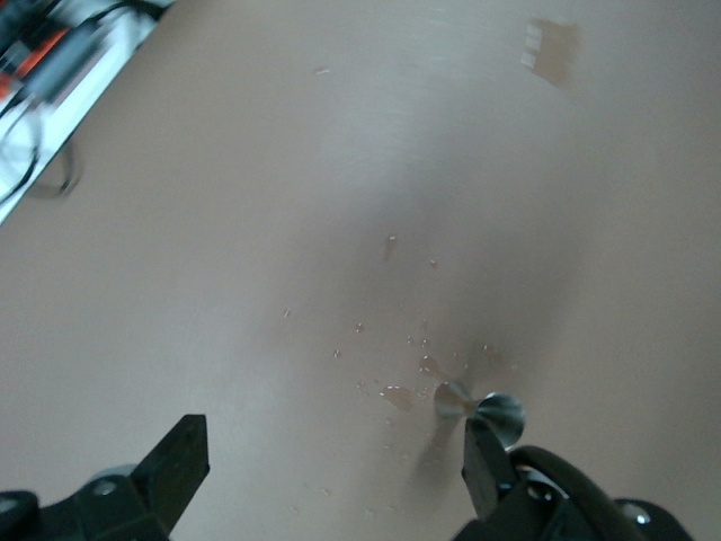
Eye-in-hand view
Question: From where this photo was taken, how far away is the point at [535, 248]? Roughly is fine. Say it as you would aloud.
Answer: Fifty-three centimetres.

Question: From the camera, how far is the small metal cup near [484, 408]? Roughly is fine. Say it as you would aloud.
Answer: Thirty-nine centimetres.

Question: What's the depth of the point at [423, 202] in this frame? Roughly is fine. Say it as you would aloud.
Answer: Fifty-one centimetres.

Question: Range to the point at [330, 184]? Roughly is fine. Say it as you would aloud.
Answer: Fifty centimetres.

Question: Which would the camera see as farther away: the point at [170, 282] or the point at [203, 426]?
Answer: The point at [170, 282].

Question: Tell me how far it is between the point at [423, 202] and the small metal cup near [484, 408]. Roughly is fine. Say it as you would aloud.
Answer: Twenty-four centimetres.

